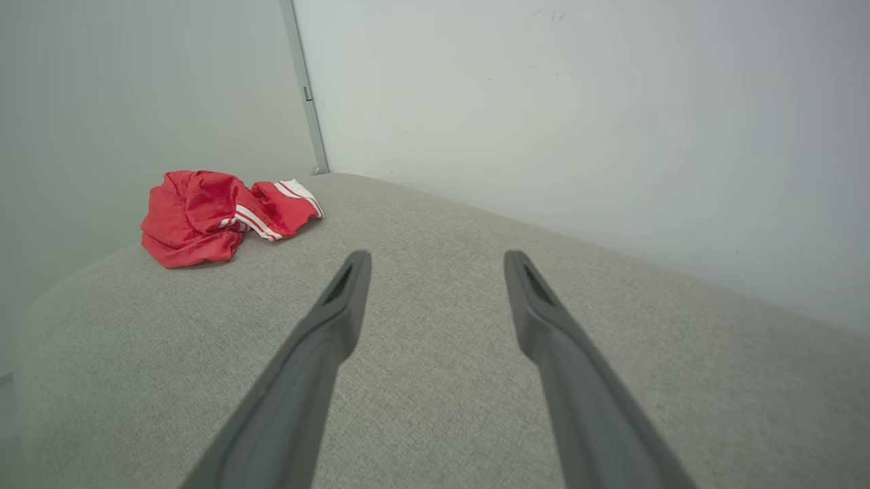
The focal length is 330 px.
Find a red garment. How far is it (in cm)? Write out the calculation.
Position in the image: (204, 208)
Edges: (142, 223), (317, 203)
Size in the image = √((317 − 142)² + (223 − 203)²) = 176 px
Real size ≈ 22.1 cm
Depth = focal length × real size / size in the image = 330 × 22.1 / 176 = 41.4 cm
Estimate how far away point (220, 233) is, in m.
0.405
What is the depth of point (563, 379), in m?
0.069
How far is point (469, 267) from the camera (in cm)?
36.0
